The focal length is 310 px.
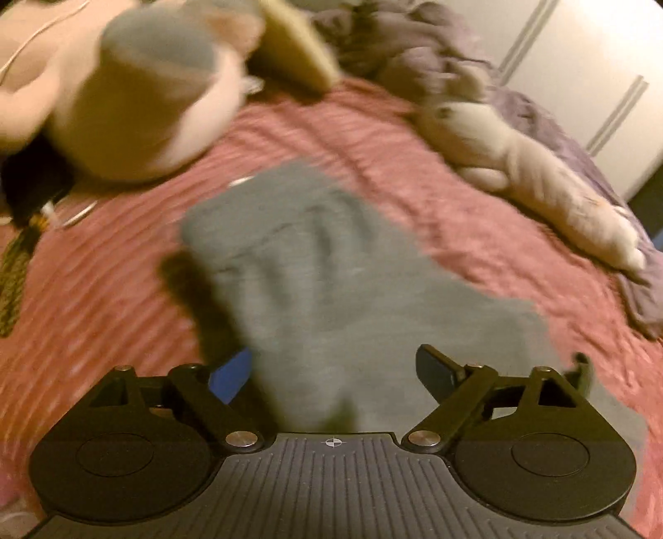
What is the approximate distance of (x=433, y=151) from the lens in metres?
0.520

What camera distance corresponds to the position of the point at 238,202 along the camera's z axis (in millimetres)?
200

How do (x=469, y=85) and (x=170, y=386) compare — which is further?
(x=469, y=85)

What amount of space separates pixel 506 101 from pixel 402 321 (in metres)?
0.737

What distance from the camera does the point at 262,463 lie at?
0.053 m

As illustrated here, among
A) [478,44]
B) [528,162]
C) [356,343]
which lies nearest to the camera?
[356,343]

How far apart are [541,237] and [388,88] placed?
1.508 feet

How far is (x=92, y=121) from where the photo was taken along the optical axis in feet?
0.533

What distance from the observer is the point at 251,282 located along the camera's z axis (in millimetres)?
183

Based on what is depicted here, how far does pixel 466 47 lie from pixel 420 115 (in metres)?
0.315

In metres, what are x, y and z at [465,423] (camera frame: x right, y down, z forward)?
(0.033, 0.037, 0.066)

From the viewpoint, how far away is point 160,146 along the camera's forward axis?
21.4cm

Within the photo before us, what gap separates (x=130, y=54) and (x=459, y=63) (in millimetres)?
735

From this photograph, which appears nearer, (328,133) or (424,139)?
(328,133)

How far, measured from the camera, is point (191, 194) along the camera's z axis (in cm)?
25.6

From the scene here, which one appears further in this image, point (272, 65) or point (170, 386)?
point (272, 65)

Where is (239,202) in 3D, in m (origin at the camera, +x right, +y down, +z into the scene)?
(-0.063, -0.048, 0.200)

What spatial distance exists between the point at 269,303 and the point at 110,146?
184 millimetres

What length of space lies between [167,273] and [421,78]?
23.96 inches

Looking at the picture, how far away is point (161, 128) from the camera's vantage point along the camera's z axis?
0.194 meters

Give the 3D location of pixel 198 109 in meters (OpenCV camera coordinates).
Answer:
(-0.124, -0.151, 0.237)

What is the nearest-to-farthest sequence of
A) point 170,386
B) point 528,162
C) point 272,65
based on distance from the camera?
1. point 170,386
2. point 272,65
3. point 528,162

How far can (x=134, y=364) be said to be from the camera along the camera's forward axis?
166mm
